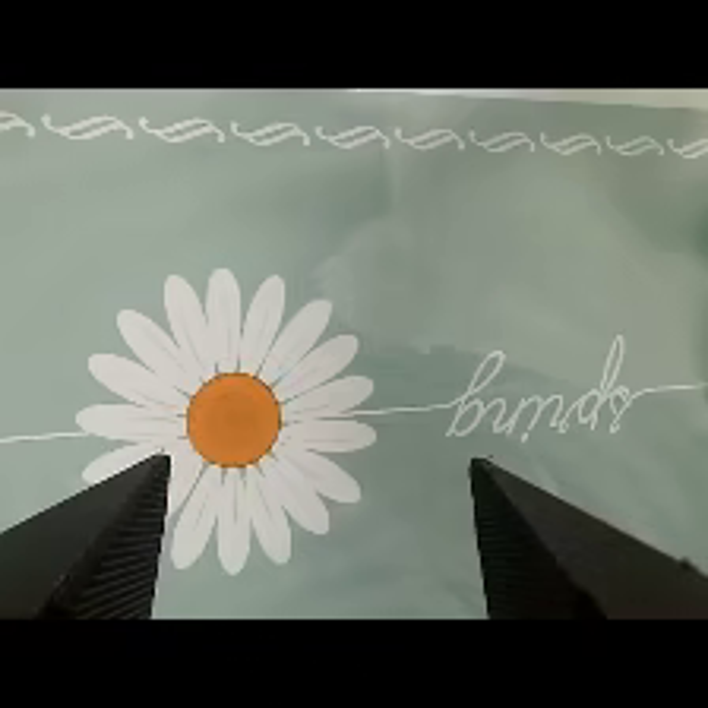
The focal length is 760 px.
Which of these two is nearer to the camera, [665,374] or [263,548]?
[263,548]

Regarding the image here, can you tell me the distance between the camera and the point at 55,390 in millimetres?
282

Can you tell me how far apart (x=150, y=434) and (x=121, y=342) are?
3.7cm

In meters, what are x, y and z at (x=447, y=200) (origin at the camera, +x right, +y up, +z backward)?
(0.051, 0.072, -0.328)

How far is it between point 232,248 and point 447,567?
16.6cm

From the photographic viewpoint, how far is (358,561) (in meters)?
0.321

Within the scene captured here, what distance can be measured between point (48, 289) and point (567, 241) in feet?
0.736

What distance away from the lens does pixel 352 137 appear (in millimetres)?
314

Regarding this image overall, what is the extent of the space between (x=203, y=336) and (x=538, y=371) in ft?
0.500

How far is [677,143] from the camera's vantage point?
36.3 centimetres

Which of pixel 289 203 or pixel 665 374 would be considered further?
pixel 665 374

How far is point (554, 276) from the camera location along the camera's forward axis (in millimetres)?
346

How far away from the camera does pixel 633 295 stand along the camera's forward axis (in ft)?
1.179

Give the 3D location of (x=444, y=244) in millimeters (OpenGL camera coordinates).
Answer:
(50, 53, -329)

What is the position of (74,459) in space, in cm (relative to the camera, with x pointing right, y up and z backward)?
(-9.6, -3.5, -28.5)

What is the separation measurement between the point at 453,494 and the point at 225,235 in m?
0.148

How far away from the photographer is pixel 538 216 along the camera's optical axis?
342 mm

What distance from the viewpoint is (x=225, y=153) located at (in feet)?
0.980

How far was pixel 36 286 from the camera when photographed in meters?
0.279

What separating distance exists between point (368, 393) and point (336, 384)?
15 mm

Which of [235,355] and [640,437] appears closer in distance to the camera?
[235,355]
